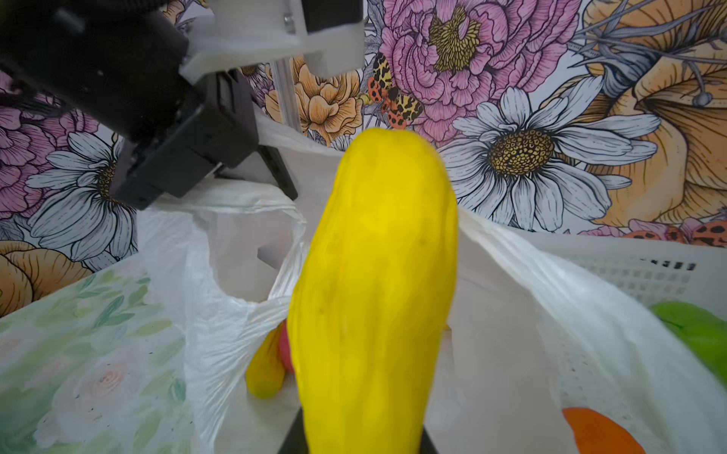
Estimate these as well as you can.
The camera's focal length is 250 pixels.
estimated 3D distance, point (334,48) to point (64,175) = 25.3 inches
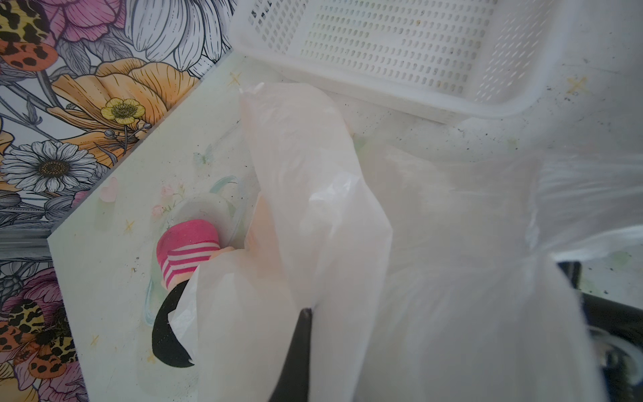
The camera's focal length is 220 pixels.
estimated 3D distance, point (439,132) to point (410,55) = 4.6 inches
